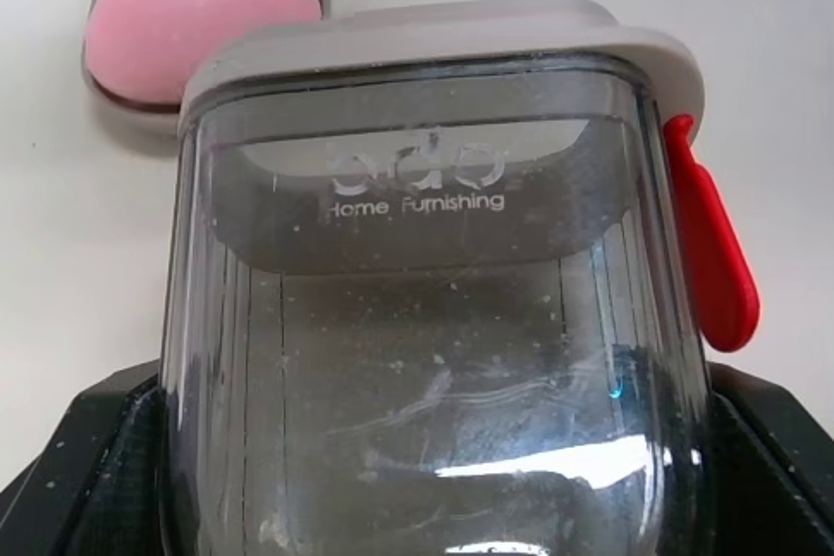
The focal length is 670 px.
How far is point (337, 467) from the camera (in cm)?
7.7
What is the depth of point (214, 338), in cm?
8.3
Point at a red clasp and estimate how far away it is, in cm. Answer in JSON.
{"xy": [712, 250], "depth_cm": 9.0}
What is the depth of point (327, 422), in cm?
7.9
